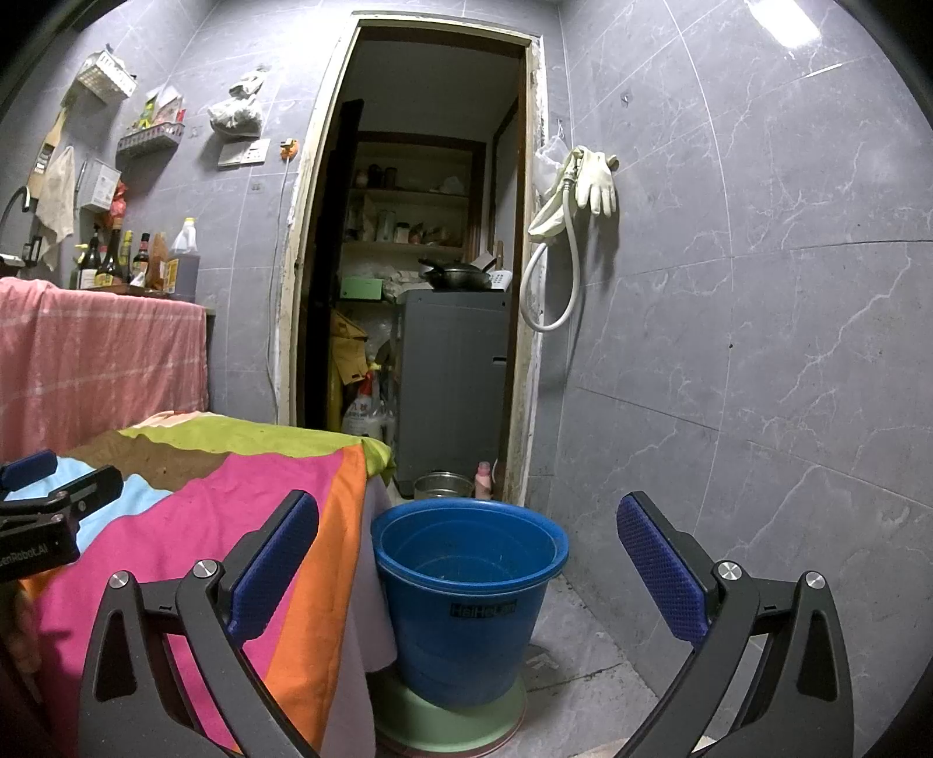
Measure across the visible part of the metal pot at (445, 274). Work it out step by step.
True size ≈ 30.9 cm
Edge pixels: (423, 273), (490, 281)
Apparent size = √((490 − 423)² + (281 − 273)²) = 67 px
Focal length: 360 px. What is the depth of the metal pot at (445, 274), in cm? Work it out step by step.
Distance from the camera = focal length × true size ÷ apparent size = 360 × 30.9 ÷ 67 = 166.0 cm
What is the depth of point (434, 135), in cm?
199.9
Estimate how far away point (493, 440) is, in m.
1.449
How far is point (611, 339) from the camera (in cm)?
82.6
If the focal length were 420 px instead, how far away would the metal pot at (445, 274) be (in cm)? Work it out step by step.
Distance from the camera = focal length × true size ÷ apparent size = 420 × 30.9 ÷ 67 = 193.7 cm
